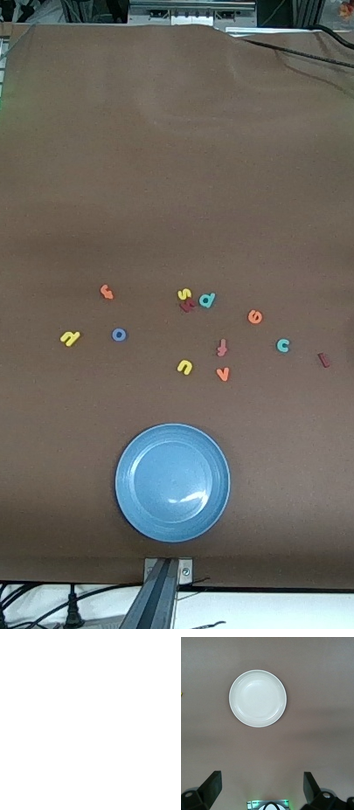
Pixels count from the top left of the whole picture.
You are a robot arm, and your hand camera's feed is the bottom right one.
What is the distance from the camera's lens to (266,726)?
0.539 m

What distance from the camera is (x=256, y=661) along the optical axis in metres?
0.472

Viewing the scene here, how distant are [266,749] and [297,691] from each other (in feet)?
0.848

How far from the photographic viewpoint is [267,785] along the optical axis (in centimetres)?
62.2

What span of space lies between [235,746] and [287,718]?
0.772 feet

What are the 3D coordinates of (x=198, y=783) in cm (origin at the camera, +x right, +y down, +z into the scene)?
(-30.8, 26.8, 62.5)

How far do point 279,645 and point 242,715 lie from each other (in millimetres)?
269

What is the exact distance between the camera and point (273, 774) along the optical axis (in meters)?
0.604

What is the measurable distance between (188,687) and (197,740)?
206mm

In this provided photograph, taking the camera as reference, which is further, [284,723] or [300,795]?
[300,795]

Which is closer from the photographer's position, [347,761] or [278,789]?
[347,761]

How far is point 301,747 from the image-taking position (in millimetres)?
562

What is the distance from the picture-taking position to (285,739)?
554mm

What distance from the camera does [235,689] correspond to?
48.8 cm

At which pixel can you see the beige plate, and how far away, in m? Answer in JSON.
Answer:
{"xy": [258, 698], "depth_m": 0.505}

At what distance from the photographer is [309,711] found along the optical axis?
51.8 cm

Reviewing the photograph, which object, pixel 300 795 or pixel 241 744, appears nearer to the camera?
pixel 241 744

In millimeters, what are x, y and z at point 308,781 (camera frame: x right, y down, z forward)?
(37, 53, 126)
